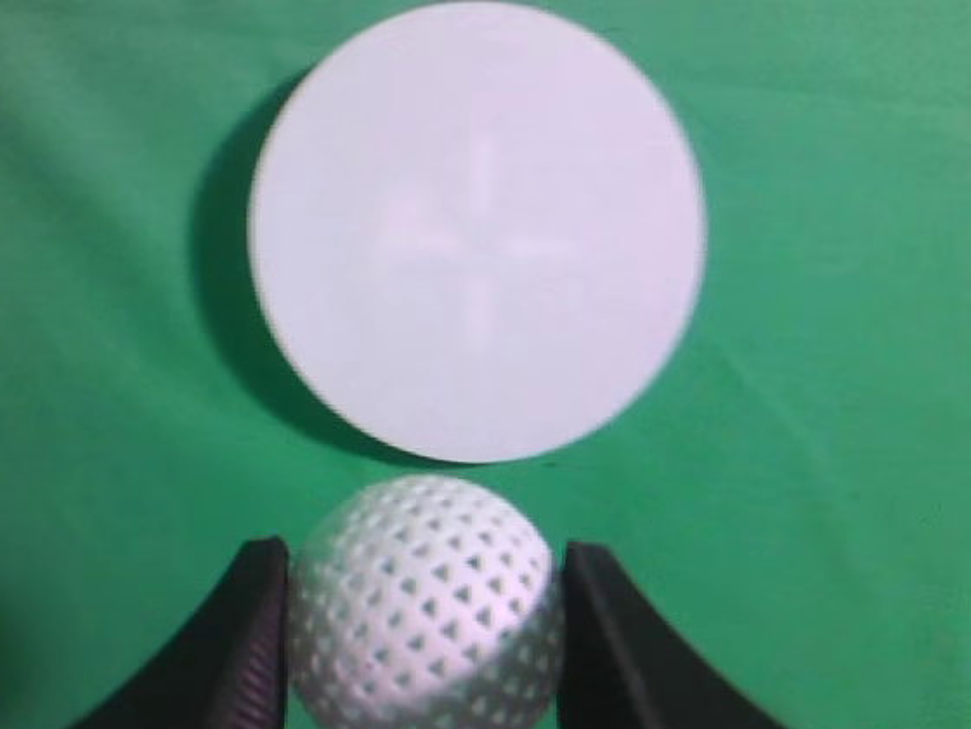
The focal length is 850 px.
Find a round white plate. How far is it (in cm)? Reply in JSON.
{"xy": [479, 207], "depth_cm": 23.1}
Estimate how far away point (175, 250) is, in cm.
24.8
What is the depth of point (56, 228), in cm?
25.0
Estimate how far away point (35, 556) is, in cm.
26.2
